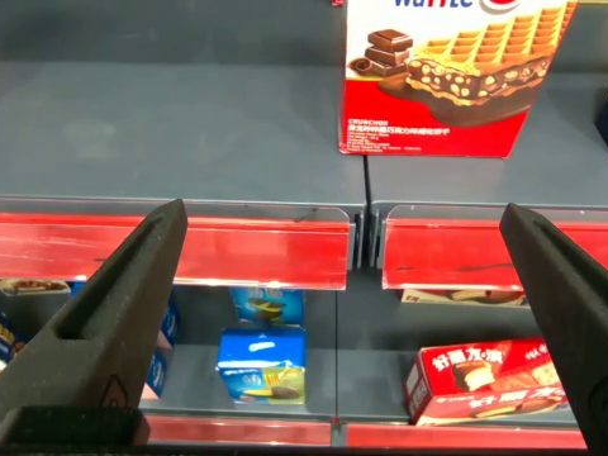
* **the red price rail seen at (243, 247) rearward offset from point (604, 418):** 146mm.
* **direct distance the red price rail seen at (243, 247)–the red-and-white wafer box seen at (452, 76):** 137mm.
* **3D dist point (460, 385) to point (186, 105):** 396mm.
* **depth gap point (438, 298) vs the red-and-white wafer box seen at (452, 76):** 413mm.
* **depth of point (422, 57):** 193mm.
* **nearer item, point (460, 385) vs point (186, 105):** Point (186, 105).
